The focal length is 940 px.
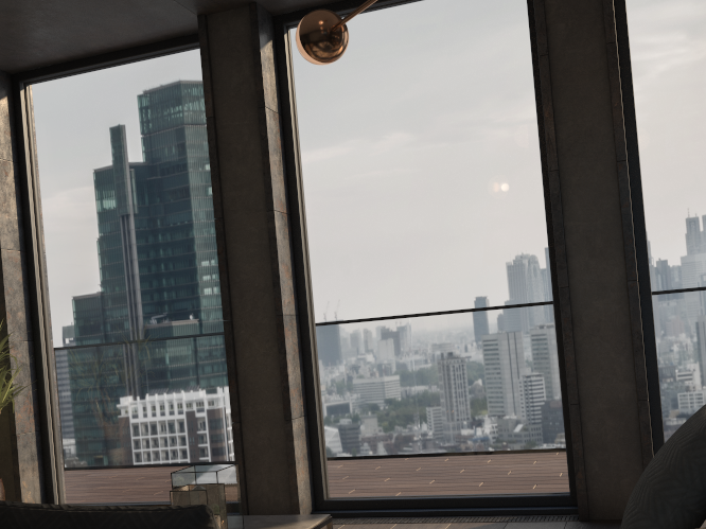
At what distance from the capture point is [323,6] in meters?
5.63

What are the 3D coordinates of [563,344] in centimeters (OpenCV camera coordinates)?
(113, 43, 512)

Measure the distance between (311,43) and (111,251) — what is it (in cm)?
312

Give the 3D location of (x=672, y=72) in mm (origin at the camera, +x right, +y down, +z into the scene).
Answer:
(1654, -988, 5072)

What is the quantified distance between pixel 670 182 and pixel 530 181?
715 millimetres

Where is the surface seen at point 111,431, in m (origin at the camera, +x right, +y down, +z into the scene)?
(-1.57, 1.09, 5.97)

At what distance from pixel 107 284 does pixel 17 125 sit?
1.26 m

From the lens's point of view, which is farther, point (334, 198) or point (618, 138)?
point (334, 198)

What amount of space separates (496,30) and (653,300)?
1.71m

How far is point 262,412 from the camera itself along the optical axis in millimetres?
5375

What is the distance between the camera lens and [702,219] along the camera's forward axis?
16.4ft

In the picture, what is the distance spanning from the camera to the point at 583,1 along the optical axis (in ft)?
16.3

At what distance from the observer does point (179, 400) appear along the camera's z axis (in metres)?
5.84

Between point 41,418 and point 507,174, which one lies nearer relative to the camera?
point 507,174

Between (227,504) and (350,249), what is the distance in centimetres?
233

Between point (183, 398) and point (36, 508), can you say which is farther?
point (183, 398)

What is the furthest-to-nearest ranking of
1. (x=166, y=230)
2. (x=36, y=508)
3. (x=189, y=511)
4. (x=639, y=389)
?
(x=166, y=230) > (x=639, y=389) > (x=36, y=508) > (x=189, y=511)

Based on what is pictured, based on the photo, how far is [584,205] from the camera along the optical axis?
16.1ft

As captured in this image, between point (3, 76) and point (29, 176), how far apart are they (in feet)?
2.20

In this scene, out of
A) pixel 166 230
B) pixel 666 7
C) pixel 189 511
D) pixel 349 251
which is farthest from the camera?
pixel 166 230

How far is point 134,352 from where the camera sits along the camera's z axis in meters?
5.95

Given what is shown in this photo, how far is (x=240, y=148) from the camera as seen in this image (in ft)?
18.0

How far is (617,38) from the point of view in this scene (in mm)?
5126
